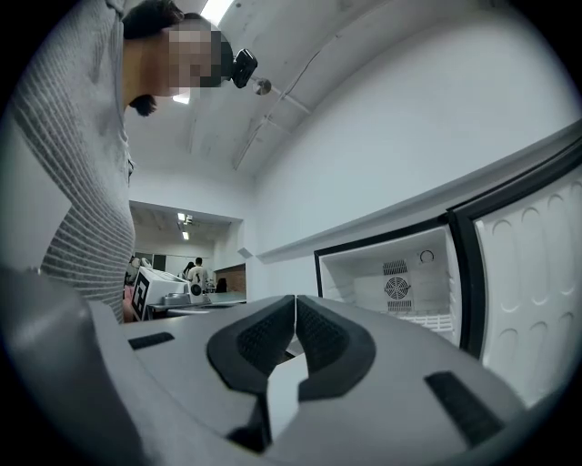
- greater camera distance (the point at (208, 174), the point at (379, 153)): the point at (208, 174)
- camera range to the point at (201, 236): 467 centimetres
- the point at (282, 131) depth from viewpoint: 182 centimetres
- the point at (208, 174)–the point at (270, 110) distance: 148 centimetres
- Distance (the point at (282, 131), the point at (201, 236)): 475 centimetres
- the point at (270, 110) depth estimate: 144 centimetres
- distance camera to the point at (224, 187): 223 centimetres
